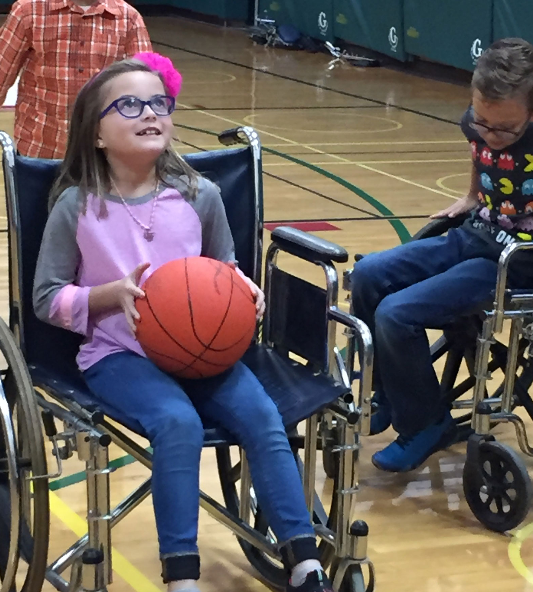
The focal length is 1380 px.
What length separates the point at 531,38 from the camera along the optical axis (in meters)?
8.36

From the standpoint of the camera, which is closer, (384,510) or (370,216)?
(384,510)

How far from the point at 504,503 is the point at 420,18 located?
23.0 feet

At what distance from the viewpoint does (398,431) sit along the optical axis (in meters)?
3.04

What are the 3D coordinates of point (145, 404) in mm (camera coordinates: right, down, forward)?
(-194, 174, 2211)

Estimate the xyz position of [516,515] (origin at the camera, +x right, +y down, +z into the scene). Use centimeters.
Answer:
(49, 43, 272)

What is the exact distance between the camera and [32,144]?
11.2ft

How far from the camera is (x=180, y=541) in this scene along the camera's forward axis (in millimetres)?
2109

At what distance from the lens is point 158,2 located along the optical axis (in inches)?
505

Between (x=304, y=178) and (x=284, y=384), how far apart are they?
3920 millimetres

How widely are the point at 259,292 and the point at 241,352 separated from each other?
11 cm

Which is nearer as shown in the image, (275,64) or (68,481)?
(68,481)

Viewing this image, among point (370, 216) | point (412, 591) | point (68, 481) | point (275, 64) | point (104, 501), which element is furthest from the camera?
point (275, 64)

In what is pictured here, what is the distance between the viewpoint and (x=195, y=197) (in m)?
2.47

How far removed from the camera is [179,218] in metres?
2.44

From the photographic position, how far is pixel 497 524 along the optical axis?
2.76m

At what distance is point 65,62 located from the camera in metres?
3.39

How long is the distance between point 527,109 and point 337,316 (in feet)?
2.45

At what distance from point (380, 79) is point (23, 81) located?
246 inches

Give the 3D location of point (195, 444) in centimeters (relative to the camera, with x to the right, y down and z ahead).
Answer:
(-11, 23, 216)

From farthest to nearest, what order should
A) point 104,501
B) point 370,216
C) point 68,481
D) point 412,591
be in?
point 370,216 > point 68,481 > point 412,591 > point 104,501

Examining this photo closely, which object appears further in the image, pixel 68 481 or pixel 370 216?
pixel 370 216

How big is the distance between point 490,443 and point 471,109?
721 millimetres
